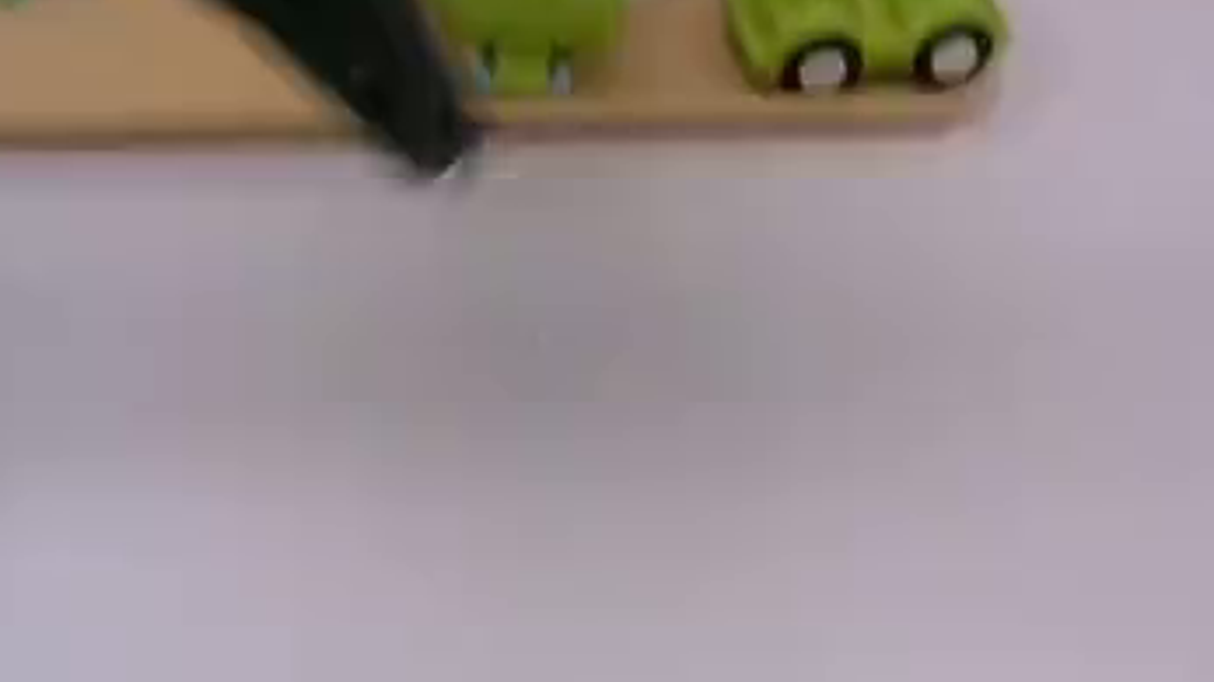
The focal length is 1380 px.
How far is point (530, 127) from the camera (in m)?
0.459
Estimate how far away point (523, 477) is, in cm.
36.7
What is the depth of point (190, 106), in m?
0.457
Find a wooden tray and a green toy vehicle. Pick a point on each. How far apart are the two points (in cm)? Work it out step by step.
Wooden tray: pixel (113, 54), depth ~ 47.3 cm
Green toy vehicle: pixel (820, 19), depth ~ 46.3 cm
Difference across the image ~ 24.3 cm
Depth difference = 47.3 - 46.3 = 1.0 cm
Total distance = sqrt(difference across the image**2 + depth difference**2) = sqrt(24.3**2 + 1.0**2) = 24.3 cm
